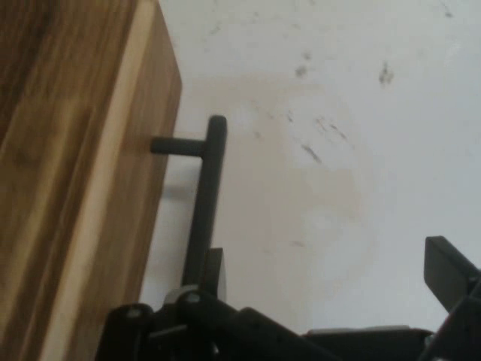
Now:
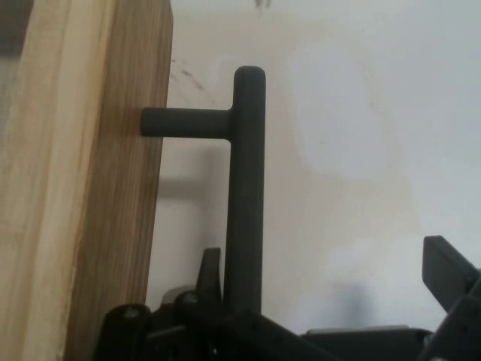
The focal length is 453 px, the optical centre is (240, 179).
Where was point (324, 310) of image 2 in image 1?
hidden
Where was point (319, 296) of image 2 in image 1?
hidden
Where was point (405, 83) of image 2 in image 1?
out of view
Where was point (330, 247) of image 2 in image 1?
hidden
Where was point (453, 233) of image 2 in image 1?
out of view
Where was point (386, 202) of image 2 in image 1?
out of view
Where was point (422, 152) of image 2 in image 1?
out of view
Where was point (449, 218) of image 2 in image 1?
out of view
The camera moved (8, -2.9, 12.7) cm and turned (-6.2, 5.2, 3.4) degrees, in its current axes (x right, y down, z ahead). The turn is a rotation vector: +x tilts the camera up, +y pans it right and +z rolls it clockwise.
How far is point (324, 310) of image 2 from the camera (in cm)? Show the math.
Match in image 1: hidden, so can't triangulate
Depth by eye ≈ 24.4 cm
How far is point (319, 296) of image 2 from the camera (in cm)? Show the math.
Match in image 1: hidden, so can't triangulate
Depth by eye ≈ 24.7 cm
